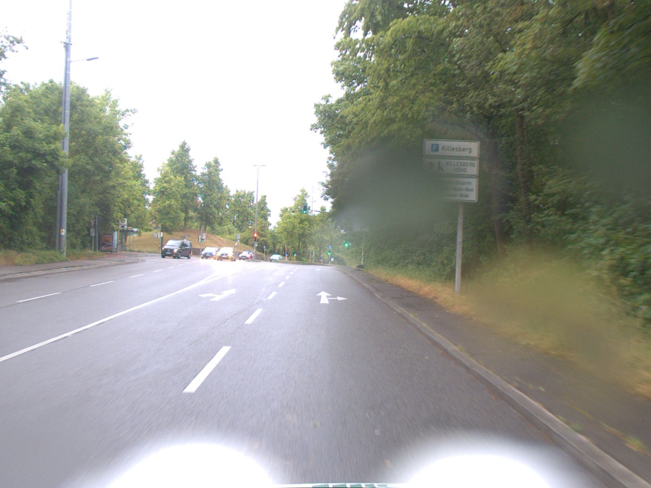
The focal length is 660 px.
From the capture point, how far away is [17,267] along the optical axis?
103 ft

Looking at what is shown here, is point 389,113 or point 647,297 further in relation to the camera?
point 389,113

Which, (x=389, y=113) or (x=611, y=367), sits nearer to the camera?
(x=611, y=367)

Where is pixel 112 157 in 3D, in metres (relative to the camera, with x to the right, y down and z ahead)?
(-13.85, -5.39, 42.81)

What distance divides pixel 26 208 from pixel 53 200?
18.6ft

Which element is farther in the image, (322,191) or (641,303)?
(322,191)

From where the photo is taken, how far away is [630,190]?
10867 mm

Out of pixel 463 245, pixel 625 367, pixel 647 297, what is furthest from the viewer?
pixel 463 245

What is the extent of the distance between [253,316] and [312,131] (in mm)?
10722

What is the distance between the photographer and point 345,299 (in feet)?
63.4

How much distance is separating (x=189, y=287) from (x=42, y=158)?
55.7ft

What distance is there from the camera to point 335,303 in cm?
1739

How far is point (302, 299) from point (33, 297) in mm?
7103

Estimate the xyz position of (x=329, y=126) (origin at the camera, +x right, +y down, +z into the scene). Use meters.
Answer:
(0.15, -3.93, 23.07)

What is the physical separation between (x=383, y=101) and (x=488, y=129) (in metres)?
3.46

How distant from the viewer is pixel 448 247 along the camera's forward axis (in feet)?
84.1

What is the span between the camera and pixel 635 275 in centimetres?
951

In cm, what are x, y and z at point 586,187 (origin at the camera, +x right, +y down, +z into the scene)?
(506, -104, 1266)

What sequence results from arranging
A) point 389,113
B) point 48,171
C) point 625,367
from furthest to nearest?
point 48,171
point 389,113
point 625,367

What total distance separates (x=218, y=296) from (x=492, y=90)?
370 inches

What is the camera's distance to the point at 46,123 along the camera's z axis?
141ft

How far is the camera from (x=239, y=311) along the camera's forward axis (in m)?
14.9

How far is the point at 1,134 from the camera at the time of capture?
114 feet
